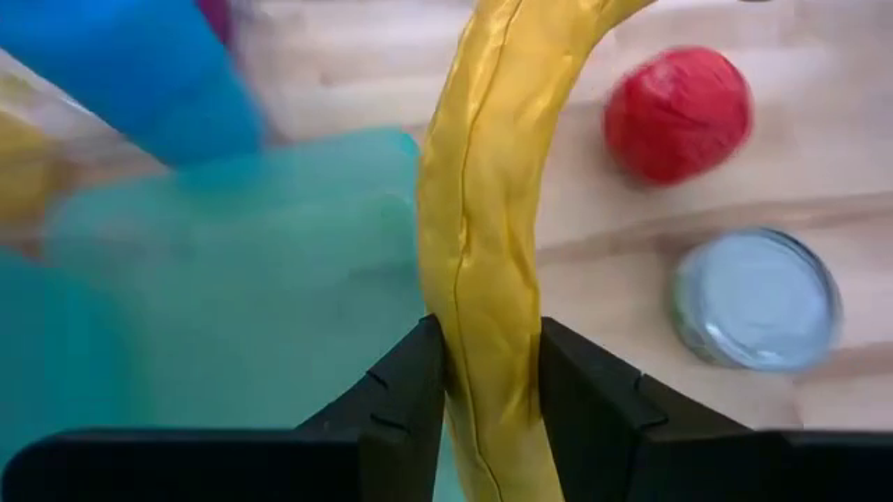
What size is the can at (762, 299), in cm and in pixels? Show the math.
Actual size ≈ 9.5 cm
Endpoints: (671, 299), (839, 299)
Size in the image = 839 − 671 = 168 px
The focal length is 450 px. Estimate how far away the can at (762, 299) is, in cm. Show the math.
Distance from the camera = focal length × actual size / size in the image = 450 × 9.5 / 168 = 25.4 cm
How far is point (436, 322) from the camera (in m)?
0.098
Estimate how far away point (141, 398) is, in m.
0.263
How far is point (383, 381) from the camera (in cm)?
7.1
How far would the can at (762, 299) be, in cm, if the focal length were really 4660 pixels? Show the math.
Distance from the camera = focal length × actual size / size in the image = 4660 × 9.5 / 168 = 263.5 cm
